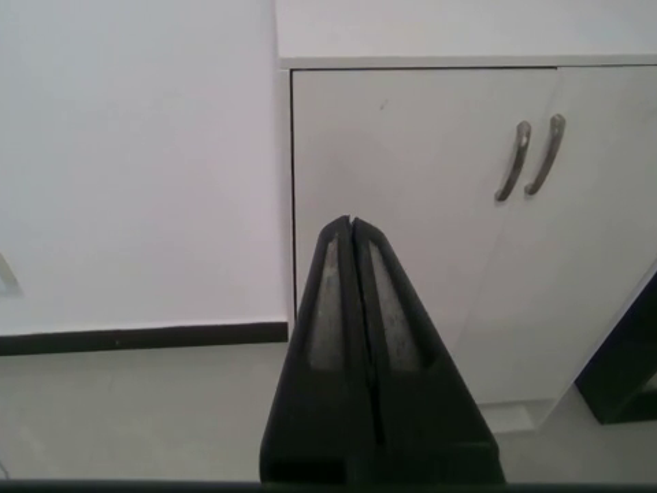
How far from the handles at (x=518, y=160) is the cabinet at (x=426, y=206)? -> 9.0 cm
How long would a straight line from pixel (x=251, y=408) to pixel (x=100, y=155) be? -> 52.8 cm
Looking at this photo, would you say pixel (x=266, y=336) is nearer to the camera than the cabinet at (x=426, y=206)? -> no
